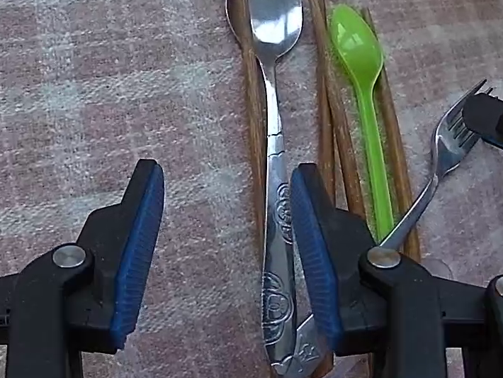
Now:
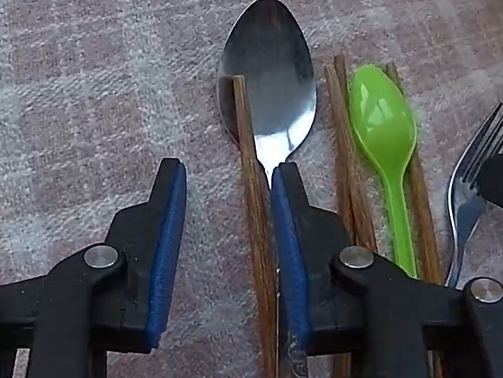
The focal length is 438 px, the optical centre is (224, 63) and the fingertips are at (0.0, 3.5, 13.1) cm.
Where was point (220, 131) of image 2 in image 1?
[226, 32]
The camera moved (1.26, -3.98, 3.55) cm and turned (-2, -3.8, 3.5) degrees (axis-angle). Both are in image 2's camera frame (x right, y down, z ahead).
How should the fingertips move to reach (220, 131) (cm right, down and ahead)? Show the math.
Match in image 1: (226, 32)
Lens distortion: small
Without the rotation = (226, 32) rotated by (2, 3.8, -3.5) degrees = (253, 16)
Parallax in y = 16 - 131 = -115 px
Pixels from centre = 16 - 63 = -47 px
Depth = (focal length * move down - pixels from centre * move ahead) / parallax = (438 * (-3.98) - (-47) * 3.55) / (-115) = (-1743.24 - (-166.85)) / (-115) = -1576.39 / (-115) = 13.7 cm
Right of the camera = (x - centre x) * depth / focal length = (220 - 224) * 13.7 / 438 = -0.1 cm
Down from the camera = (y - centre y) * depth / focal length = (131 - 63) * 13.7 / 438 = 2.1 cm
Offset = (right, down, depth) - fingertips = (-0.1, 2.1, 13.7) - (0.0, 3.5, 13.1) = (-0.1, -1.4, 0.6) cm
Would closing now pinch that exact spot? maybe
